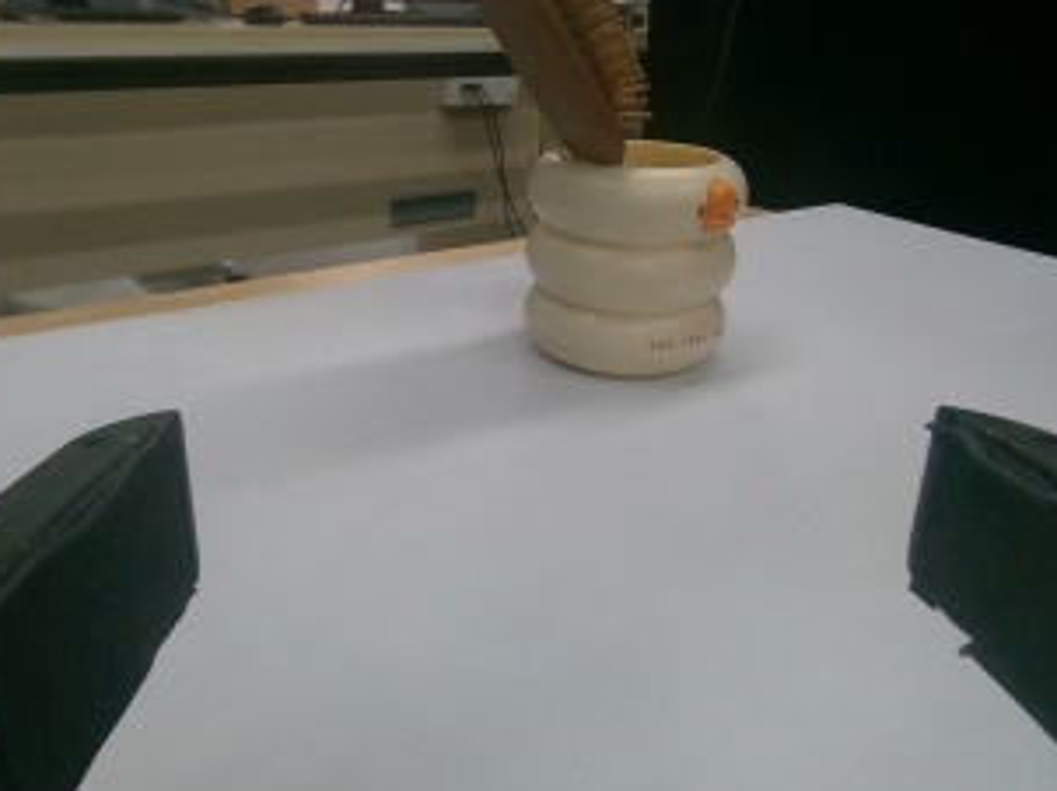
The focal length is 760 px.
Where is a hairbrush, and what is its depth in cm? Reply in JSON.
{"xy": [554, 19], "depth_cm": 29.1}
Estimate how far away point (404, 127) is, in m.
1.574
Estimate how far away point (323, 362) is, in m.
0.383
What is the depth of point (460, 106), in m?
1.612
